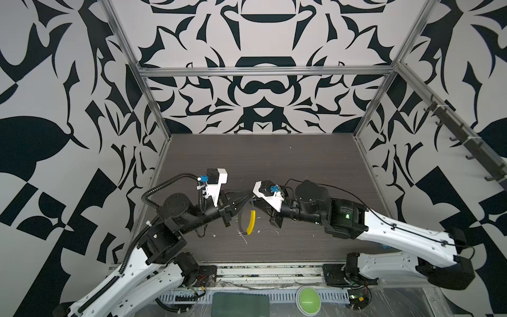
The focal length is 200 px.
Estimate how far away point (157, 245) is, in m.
0.456
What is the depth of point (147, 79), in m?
0.988
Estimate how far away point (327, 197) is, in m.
0.444
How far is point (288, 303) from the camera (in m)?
0.703
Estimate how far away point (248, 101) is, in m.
1.100
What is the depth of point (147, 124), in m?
1.055
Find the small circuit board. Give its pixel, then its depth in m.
(359, 298), 0.713 m
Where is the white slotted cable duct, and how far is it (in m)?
(169, 296), 0.716 m
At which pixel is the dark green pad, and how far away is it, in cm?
(238, 304), 69.7 cm
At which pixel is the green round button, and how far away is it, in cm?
(308, 300), 69.6 cm
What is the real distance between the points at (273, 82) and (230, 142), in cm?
44.3
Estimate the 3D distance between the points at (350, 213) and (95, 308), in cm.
57.4
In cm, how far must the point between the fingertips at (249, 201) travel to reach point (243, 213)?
4.3
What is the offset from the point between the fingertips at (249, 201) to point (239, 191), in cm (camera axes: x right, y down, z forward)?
-2.6, -4.0, -5.3
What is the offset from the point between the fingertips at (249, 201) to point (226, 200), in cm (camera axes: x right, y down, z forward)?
-5.8, -2.4, -8.4
